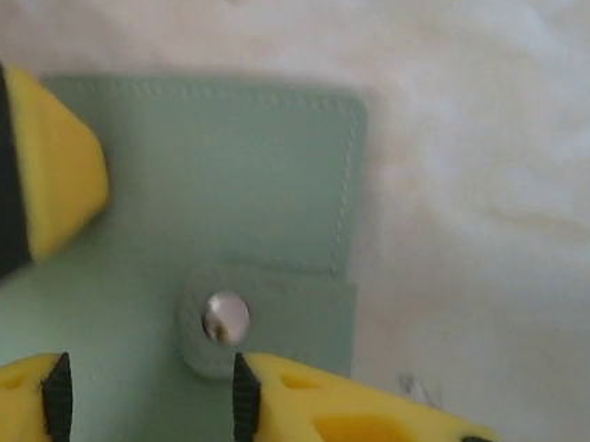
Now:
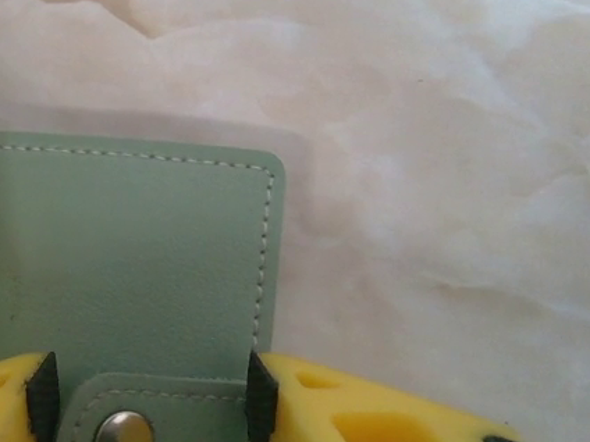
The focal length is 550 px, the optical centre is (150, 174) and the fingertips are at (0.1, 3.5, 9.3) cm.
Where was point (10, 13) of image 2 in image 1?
out of view
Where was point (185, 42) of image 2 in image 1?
[266, 6]
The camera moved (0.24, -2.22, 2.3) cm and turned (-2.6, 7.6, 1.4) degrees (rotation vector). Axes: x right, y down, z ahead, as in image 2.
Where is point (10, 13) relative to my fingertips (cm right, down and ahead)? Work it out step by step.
In image 1: out of view, so can't triangulate
Estimated depth: about 12.9 cm
Right of the camera = (x - centre x) * depth / focal length = (10 - 150) * 12.9 / 550 = -3.3 cm
Down from the camera = (y - centre y) * depth / focal length = (13 - 174) * 12.9 / 550 = -3.8 cm
Offset = (right, down, depth) - fingertips = (-3.3, -3.8, 12.9) - (0.1, 3.5, 9.3) = (-3.4, -7.3, 3.6) cm
Between the fingers? no
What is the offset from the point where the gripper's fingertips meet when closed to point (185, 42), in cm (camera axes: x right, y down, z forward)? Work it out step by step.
In image 1: (266, 6)
Lens distortion: small
With the camera's turn undone = (266, 6) rotated by (2.6, -7.6, -1.4) degrees = (188, -20)
Shift in y = -20 - 42 = -62 px
Pixels from centre = -20 - 174 = -194 px
Depth = (focal length * move down - pixels from centre * move ahead) / shift = (550 * (-2.22) - (-194) * 2.3) / (-62) = (-1221 - (-446.2)) / (-62) = -774.8 / (-62) = 12.5 cm
Right of the camera = (x - centre x) * depth / focal length = (185 - 150) * 12.5 / 550 = 0.8 cm
Down from the camera = (y - centre y) * depth / focal length = (42 - 174) * 12.5 / 550 = -3.0 cm
Offset = (right, down, depth) - fingertips = (0.8, -3.0, 12.5) - (0.1, 3.5, 9.3) = (0.7, -6.5, 3.2) cm
Between the fingers? no
